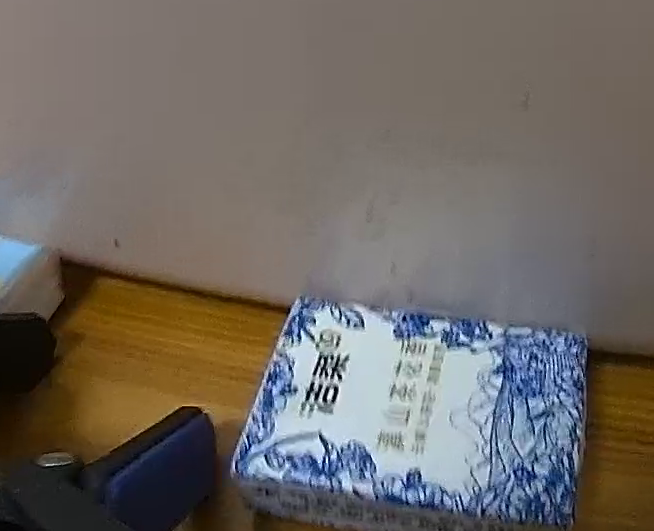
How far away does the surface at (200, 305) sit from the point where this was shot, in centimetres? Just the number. 19.5
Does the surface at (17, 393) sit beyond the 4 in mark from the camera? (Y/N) Y.
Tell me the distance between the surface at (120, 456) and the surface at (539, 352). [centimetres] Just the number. 8.4
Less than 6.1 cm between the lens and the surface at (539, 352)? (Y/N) N.
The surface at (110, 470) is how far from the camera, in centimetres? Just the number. 10.4
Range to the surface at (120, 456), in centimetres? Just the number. 10.9
